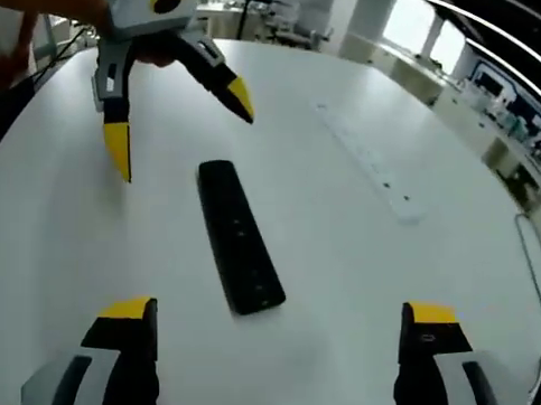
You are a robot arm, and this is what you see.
- width of the long black remote control (metres): 0.040
